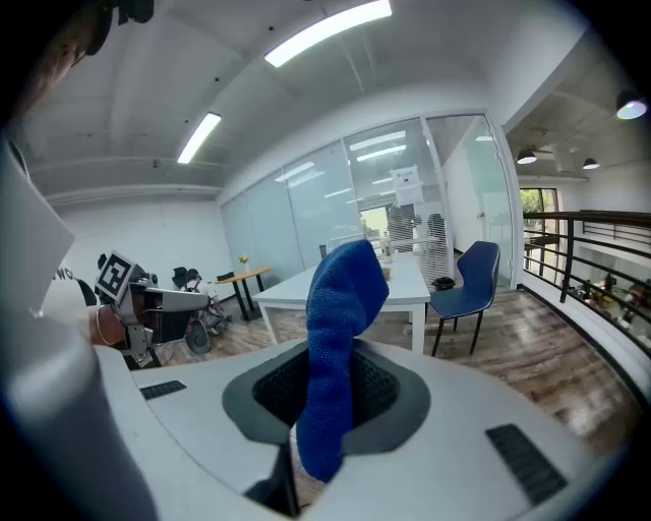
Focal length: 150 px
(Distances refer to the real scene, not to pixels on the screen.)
The distance of pixel <276, 126> from pixel <394, 340> is about 355 cm.
Measured point to point, pixel <407, 247> and pixel <247, 217> are 292 cm apart.
Measured from the camera, pixel <276, 126> is 211 cm away.
